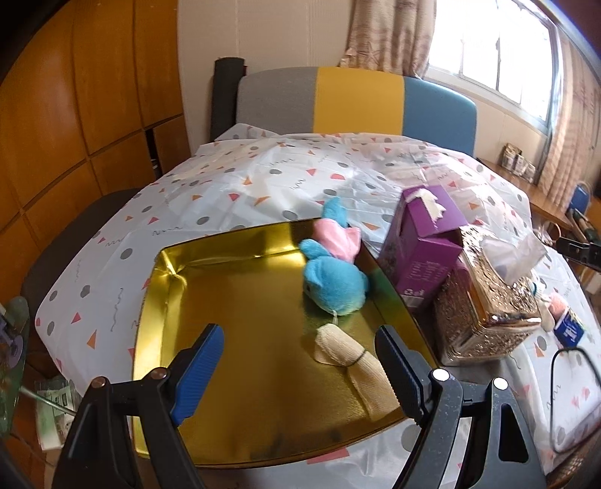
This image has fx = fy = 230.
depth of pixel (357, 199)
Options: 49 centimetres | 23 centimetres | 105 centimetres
49 centimetres

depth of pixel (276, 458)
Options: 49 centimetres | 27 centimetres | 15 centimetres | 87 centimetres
15 centimetres

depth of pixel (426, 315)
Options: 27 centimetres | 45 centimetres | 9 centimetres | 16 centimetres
27 centimetres

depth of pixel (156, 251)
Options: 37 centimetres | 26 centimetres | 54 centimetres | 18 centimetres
37 centimetres

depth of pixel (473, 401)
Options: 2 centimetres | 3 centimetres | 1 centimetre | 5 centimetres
5 centimetres

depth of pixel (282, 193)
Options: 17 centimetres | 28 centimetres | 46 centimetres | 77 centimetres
46 centimetres

